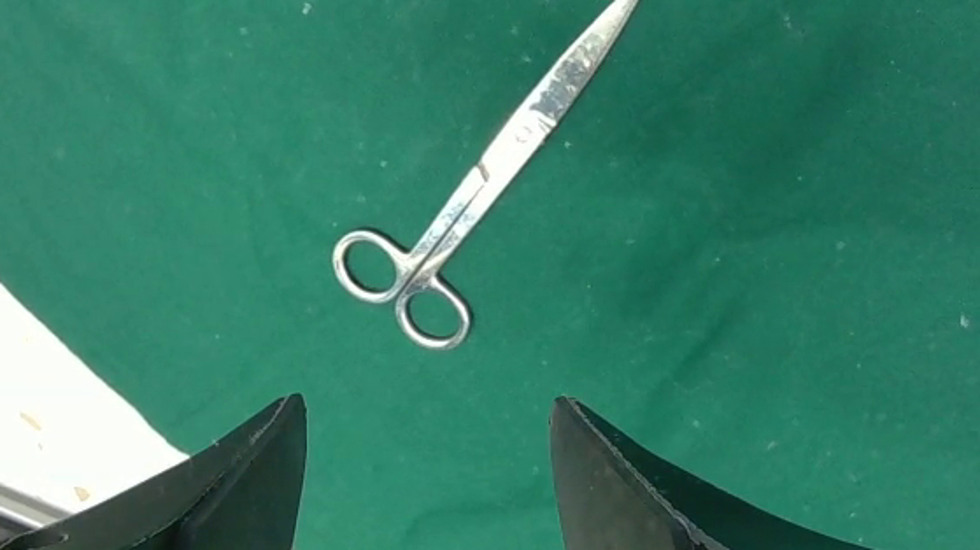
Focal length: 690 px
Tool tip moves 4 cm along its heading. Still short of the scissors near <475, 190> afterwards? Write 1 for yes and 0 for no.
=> 1
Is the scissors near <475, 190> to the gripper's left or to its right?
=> right
